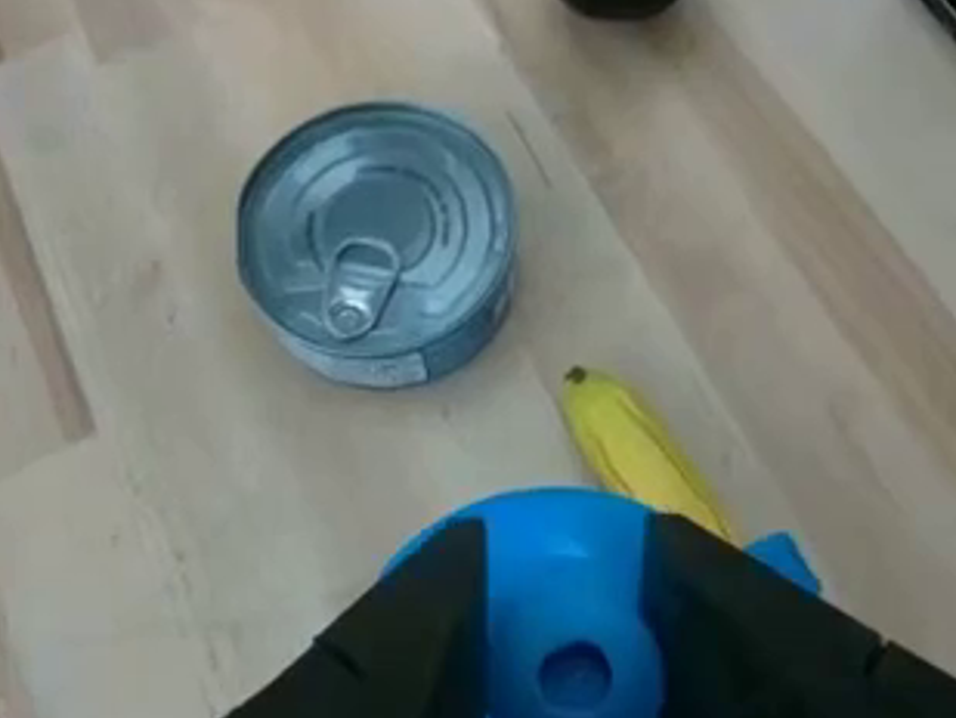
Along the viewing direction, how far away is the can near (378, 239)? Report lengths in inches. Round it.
I'd say 12 in.
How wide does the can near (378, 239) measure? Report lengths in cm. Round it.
I'd say 8 cm.
